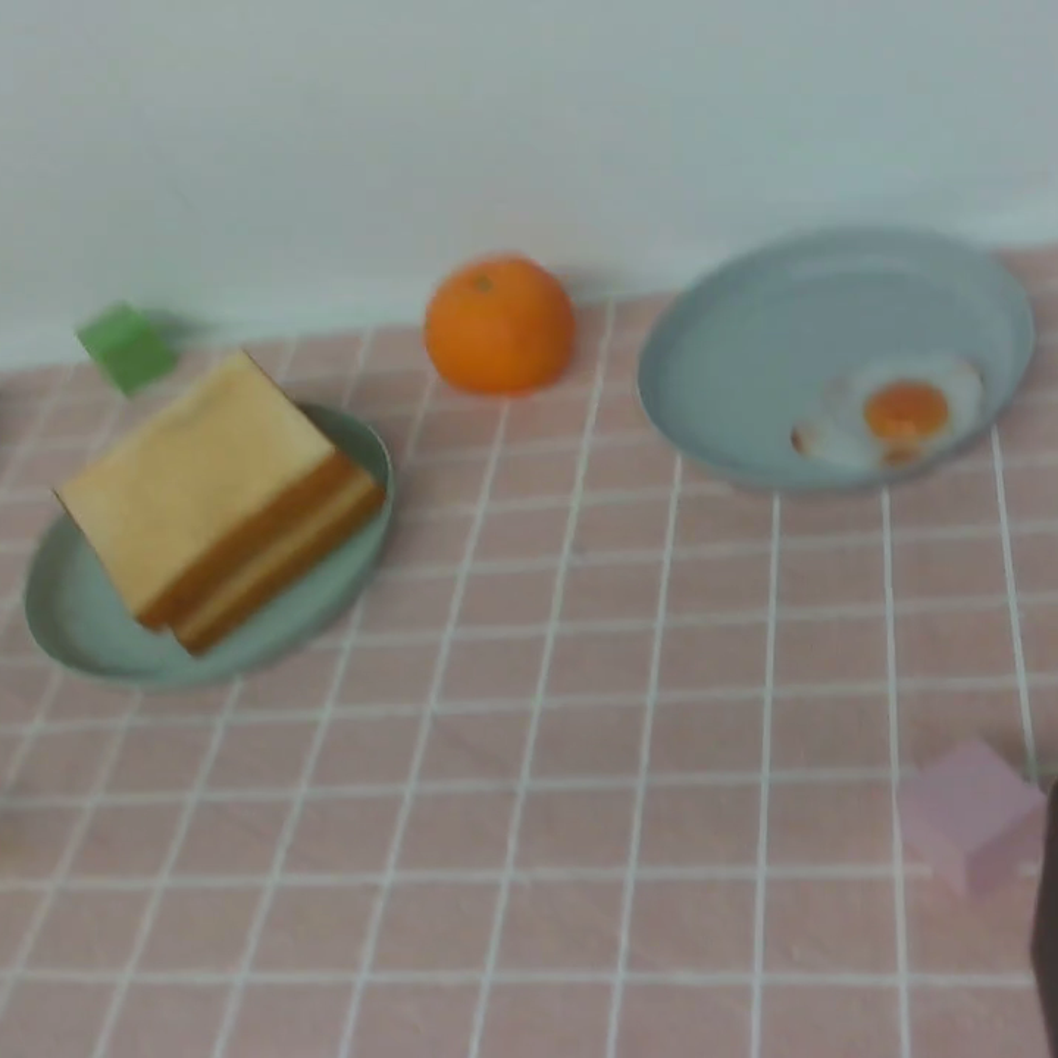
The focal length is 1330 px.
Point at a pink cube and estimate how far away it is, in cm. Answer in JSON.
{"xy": [972, 813], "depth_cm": 42.5}
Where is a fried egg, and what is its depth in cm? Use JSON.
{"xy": [901, 406], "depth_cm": 60.1}
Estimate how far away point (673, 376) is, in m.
0.663
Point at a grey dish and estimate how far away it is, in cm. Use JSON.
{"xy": [848, 299], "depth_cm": 67.1}
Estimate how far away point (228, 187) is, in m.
0.714
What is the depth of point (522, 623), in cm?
58.1
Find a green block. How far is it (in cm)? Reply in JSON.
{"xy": [124, 343], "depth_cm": 74.5}
